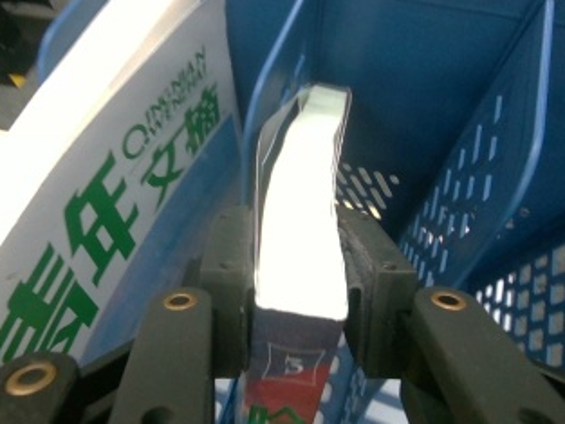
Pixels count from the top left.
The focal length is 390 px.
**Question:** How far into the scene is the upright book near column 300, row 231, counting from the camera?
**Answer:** 92 mm

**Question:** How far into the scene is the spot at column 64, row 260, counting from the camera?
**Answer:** 140 mm

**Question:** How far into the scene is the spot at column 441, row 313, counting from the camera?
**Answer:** 69 mm

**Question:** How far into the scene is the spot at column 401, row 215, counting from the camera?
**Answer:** 303 mm

